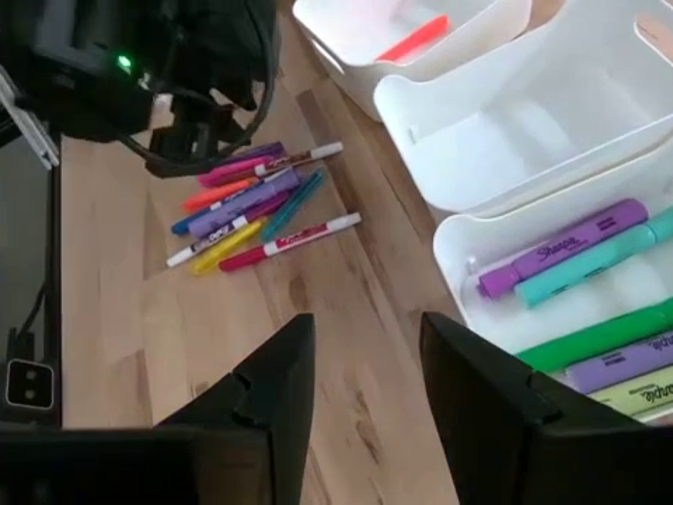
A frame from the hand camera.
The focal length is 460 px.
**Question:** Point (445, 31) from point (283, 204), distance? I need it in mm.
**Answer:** Approximately 238 mm.

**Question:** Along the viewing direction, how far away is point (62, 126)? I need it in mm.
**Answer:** Approximately 263 mm.

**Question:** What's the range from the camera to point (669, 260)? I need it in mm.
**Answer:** Approximately 297 mm.

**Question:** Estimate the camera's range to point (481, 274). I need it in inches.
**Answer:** Approximately 13.1 in.

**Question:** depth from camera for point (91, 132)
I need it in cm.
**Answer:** Approximately 26.9 cm.

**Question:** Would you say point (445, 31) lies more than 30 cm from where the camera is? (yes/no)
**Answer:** Yes.

